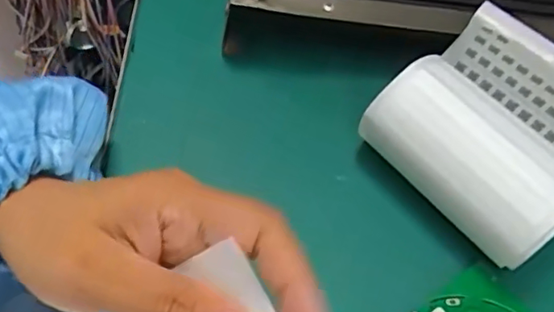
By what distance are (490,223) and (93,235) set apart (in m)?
0.164

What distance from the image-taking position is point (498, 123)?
25.3cm

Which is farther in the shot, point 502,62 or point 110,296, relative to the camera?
point 502,62

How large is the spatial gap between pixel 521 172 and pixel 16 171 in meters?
0.205

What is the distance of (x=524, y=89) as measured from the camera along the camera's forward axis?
0.284 metres

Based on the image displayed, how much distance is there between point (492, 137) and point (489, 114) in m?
0.012

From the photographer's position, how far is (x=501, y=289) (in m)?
0.262

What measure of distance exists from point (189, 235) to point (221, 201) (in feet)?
0.050

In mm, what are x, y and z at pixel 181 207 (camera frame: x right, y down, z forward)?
(-32, 17, 182)

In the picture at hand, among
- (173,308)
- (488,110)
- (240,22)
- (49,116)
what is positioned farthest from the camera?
(240,22)

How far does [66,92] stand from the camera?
9.21 inches

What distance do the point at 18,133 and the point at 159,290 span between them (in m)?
0.087

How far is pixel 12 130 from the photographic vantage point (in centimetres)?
20.6

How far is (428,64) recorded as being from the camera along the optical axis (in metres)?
0.267

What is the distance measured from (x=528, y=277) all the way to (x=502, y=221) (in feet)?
0.131

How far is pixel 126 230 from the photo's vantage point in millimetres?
183

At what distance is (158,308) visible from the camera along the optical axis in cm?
17.3

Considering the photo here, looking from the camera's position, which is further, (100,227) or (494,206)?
(494,206)

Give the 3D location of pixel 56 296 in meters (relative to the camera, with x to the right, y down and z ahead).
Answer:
(-0.075, 0.048, 0.185)

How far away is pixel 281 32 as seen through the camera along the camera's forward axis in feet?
1.004

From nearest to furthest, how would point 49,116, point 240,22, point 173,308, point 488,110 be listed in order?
point 173,308 < point 49,116 < point 488,110 < point 240,22

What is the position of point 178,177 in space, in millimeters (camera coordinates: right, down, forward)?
(-34, 8, 190)

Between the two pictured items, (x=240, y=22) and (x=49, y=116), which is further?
(x=240, y=22)
